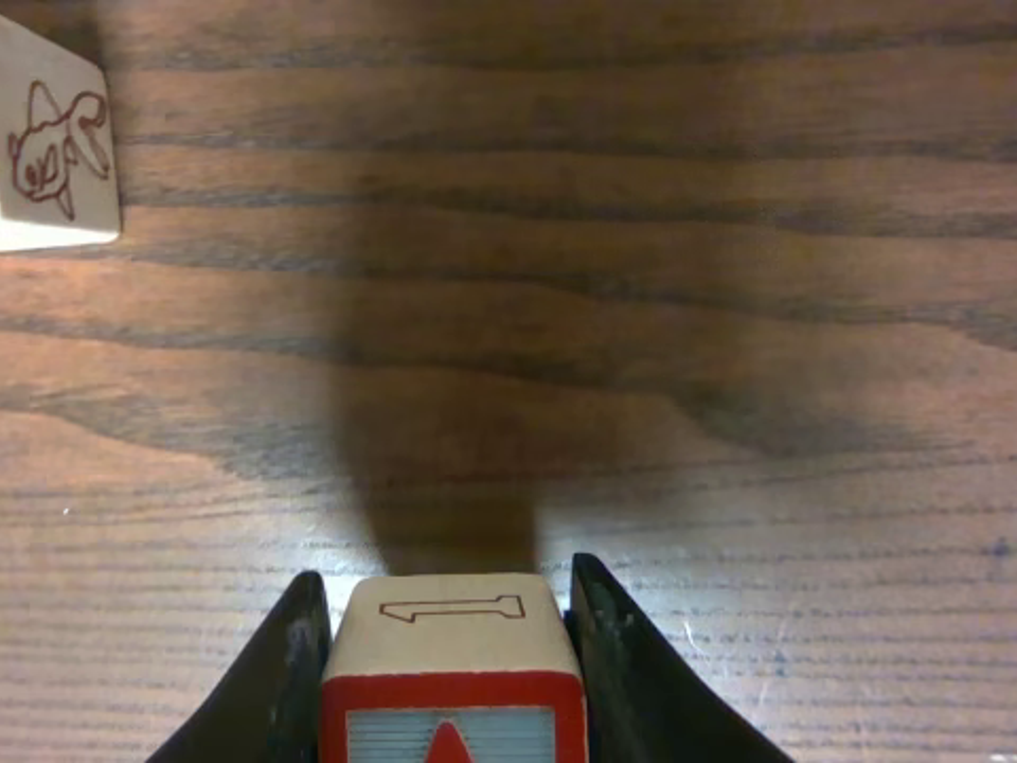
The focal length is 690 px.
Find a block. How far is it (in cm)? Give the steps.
Position in the image: (452, 679)
Edge pixels: (327, 668), (577, 668)
Size in pixels = 577 − 327 = 250 px
Physical size ≈ 2.9 cm
Depth = focal length × physical size / size in pixels = 690 × 2.9 / 250 = 8.0 cm
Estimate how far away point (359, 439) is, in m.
0.12
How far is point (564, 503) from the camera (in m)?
0.12
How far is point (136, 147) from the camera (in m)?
0.12
